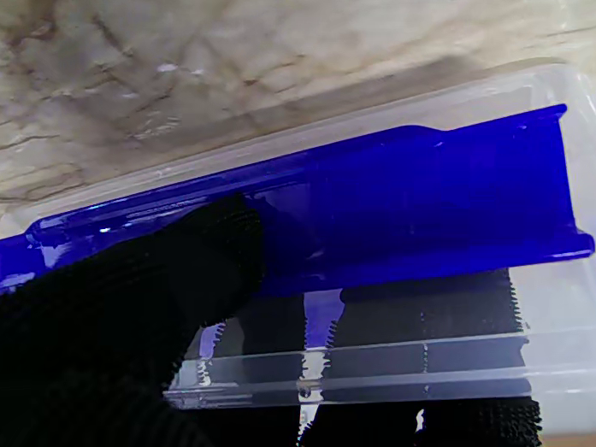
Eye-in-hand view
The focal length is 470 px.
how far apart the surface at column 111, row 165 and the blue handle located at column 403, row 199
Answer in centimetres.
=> 8.8 centimetres
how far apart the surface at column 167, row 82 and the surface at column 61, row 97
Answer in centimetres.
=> 2.6 centimetres
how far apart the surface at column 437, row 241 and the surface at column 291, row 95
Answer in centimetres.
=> 4.8 centimetres
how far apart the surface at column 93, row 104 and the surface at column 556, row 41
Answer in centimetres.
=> 10.5 centimetres
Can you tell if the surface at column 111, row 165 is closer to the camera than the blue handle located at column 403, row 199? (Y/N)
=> N
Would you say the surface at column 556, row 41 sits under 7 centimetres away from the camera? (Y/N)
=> N
